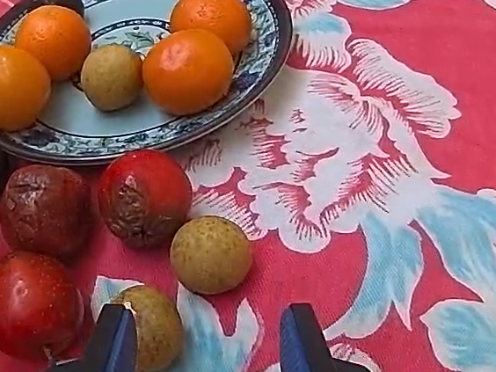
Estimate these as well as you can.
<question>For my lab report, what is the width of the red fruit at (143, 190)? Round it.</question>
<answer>1 inch</answer>
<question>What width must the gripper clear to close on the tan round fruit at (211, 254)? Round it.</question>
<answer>1 inch</answer>
